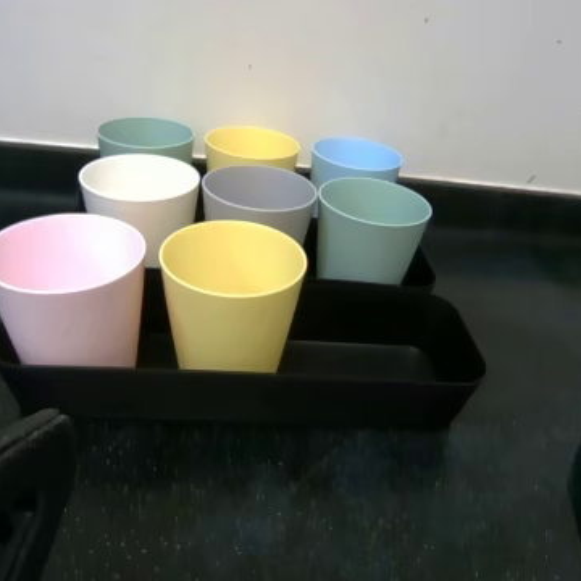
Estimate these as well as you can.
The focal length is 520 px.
**Question:** If the robot grabbed the yellow cup near (233, 263) when it meant to grab the pale pink cup near (65, 260), did it err to the right or left?
**Answer:** right

**Question:** Camera's view: is leftward or rightward the way to push the pale pink cup near (65, 260) so it ends up touching the yellow cup near (233, 263)?
**Answer:** rightward

**Question:** Relative to the black tray near (383, 365), is the camera's pointing error a rightward one?
**Answer:** no

